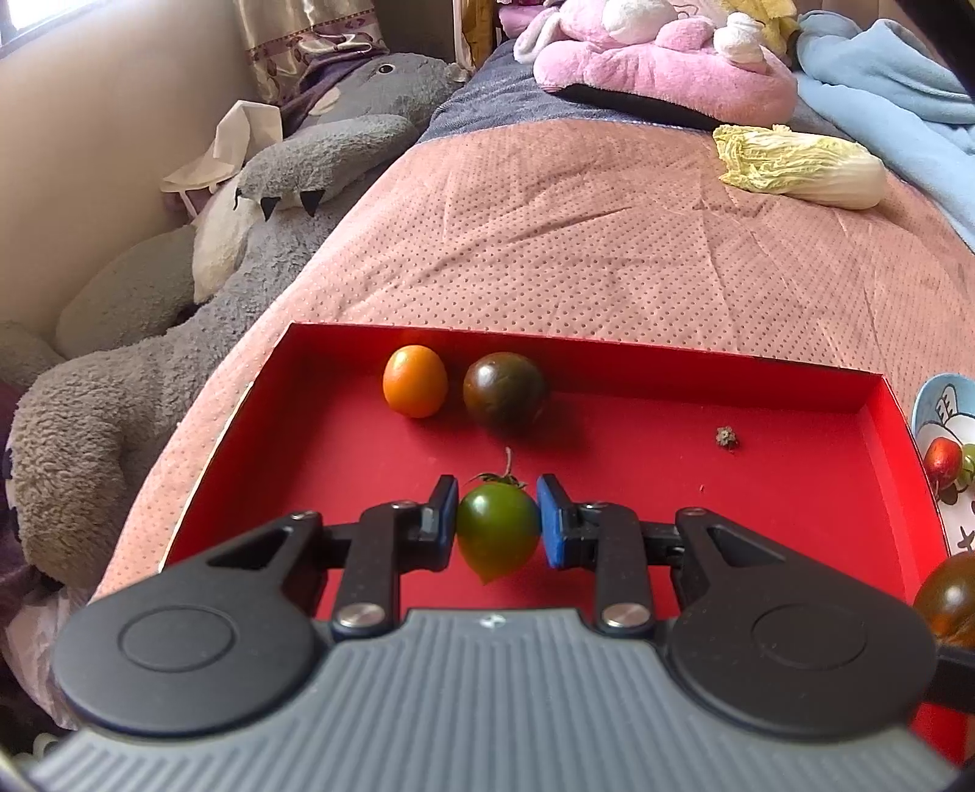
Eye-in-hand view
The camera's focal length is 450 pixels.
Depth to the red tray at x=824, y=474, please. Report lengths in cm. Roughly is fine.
18 centimetres
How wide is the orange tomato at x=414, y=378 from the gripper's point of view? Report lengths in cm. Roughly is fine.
3 centimetres
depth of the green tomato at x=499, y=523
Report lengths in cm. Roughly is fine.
13 centimetres
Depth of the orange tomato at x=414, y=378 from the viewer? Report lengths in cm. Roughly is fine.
20 centimetres
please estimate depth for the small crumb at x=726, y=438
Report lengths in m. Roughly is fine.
0.20 metres
